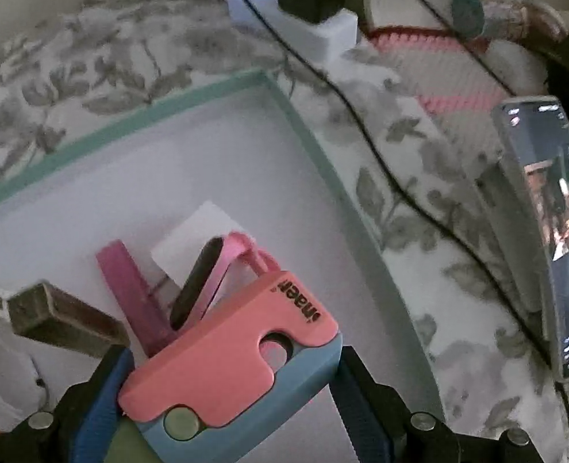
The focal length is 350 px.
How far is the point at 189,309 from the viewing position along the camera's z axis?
139mm

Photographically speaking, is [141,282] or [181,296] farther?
[141,282]

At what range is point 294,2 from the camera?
23.0 centimetres

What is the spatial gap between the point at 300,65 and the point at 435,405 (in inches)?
9.64

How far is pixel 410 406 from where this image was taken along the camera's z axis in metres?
0.16

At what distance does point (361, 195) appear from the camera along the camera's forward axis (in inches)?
8.23

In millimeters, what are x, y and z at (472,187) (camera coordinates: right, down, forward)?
(127, -31, 213)

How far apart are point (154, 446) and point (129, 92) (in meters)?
0.26

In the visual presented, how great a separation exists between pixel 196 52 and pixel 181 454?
0.29 m

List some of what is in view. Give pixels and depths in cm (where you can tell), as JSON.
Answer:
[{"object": "phone", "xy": [566, 243]}, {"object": "magenta bar", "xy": [135, 300], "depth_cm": 17.3}, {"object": "white card", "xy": [193, 237], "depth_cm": 16.8}]

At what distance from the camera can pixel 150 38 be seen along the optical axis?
283 millimetres

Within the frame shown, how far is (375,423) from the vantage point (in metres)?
0.08

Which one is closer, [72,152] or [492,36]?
[72,152]

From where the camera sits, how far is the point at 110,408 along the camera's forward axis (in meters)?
0.08

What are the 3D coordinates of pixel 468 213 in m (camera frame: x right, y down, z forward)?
(0.118, -0.013, 0.205)

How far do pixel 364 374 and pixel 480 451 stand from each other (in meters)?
0.04

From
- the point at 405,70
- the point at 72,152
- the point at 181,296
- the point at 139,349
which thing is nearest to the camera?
the point at 181,296

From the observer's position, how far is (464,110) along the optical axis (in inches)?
10.00
